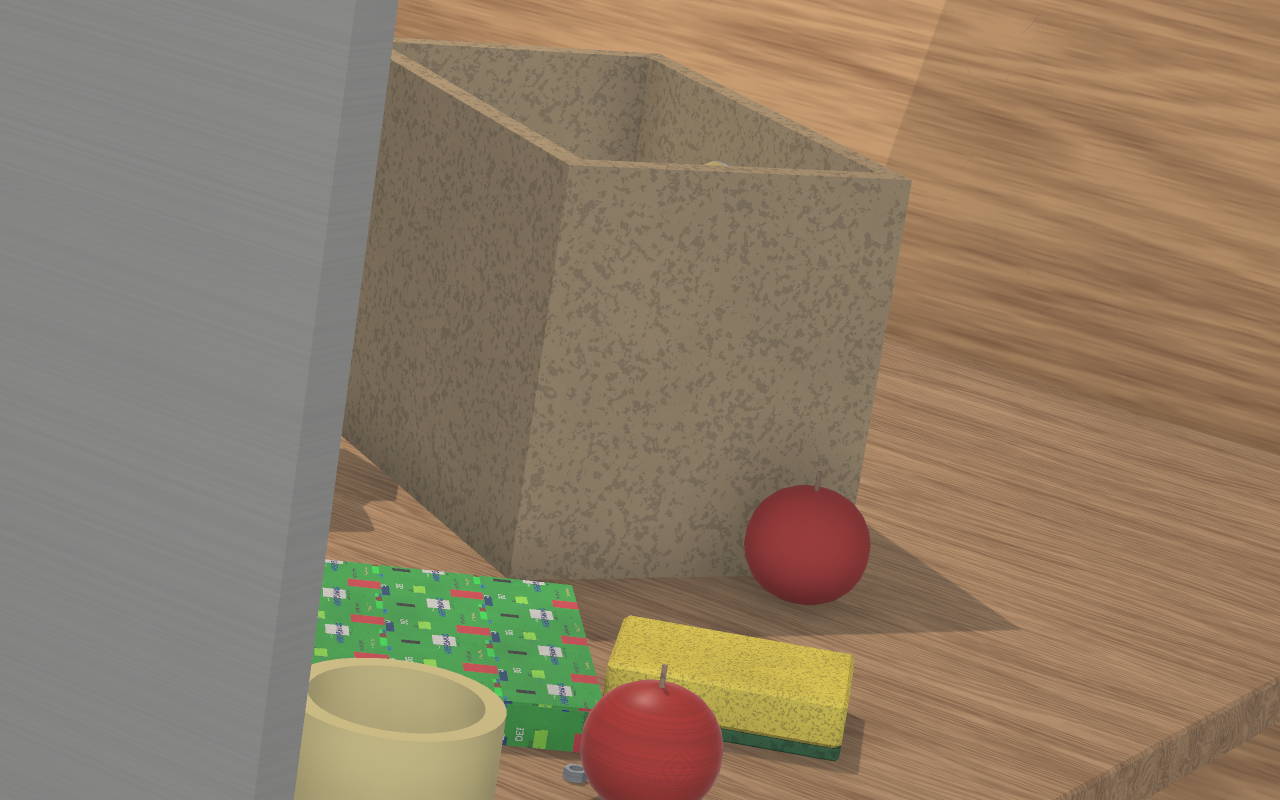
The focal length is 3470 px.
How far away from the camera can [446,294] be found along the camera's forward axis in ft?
6.09

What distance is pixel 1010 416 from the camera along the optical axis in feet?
7.37

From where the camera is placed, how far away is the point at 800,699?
5.249 feet

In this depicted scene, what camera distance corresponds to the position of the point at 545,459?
177.3 cm

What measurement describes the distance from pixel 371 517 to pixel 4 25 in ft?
2.73

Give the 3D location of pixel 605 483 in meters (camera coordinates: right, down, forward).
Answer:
(-0.018, 0.043, 1.793)

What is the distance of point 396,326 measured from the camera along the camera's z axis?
6.288ft

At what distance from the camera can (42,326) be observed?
1.05 metres

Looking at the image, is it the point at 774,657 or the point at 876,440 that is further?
the point at 876,440

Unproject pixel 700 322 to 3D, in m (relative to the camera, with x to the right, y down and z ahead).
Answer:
(0.031, -0.040, 1.788)

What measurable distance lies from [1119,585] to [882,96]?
55.2 centimetres

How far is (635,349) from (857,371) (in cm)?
13.5

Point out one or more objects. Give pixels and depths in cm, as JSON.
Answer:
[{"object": "sponge", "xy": [744, 683], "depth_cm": 160.5}]

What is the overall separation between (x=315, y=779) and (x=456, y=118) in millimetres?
514

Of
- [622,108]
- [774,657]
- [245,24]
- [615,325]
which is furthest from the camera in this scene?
[622,108]

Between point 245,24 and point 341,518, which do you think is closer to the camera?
point 245,24

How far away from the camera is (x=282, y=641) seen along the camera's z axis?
1.02m

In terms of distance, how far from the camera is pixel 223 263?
3.304ft
